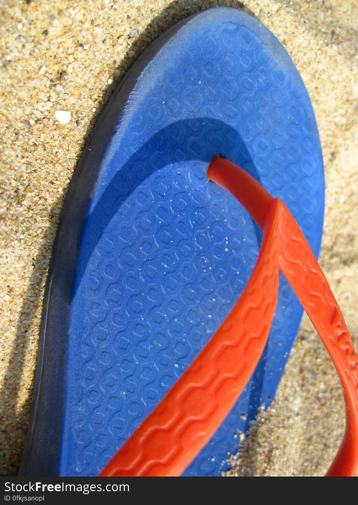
Measured across, the flip flop @ (169, 241) comes to 9.4 centimeters.
